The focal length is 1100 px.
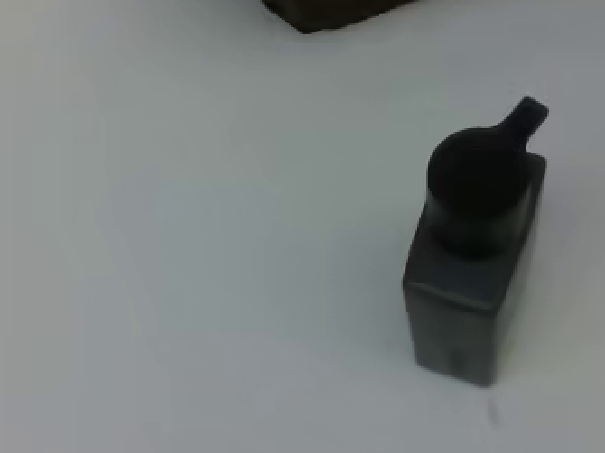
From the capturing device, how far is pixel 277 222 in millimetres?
500

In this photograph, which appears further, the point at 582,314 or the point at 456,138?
the point at 582,314

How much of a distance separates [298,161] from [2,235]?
143 millimetres

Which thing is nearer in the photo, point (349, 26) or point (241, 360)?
point (241, 360)

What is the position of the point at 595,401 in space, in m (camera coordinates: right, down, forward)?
(0.118, 0.070, 0.451)

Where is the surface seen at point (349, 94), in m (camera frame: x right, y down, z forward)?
(0.022, -0.063, 0.523)

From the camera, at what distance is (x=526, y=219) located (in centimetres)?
37.0

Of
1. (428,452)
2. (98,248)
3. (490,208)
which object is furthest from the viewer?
(98,248)

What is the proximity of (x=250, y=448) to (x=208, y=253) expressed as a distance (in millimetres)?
91

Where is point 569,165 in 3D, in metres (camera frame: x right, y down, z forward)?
(0.119, -0.028, 0.495)

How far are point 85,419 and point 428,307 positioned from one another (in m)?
0.174

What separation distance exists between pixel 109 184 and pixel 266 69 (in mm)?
95

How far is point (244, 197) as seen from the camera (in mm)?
507

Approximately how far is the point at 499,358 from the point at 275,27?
0.666 ft

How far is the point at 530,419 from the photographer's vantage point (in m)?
0.451

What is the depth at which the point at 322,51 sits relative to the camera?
53.5 cm

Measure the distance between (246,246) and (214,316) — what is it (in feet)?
0.117

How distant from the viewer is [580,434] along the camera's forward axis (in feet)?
1.464

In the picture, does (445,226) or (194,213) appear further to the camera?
(194,213)

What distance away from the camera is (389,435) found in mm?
455

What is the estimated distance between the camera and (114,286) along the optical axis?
49.7cm

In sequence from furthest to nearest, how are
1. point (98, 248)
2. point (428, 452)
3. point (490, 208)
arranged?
point (98, 248) > point (428, 452) > point (490, 208)

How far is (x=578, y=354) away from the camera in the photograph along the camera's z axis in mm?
460
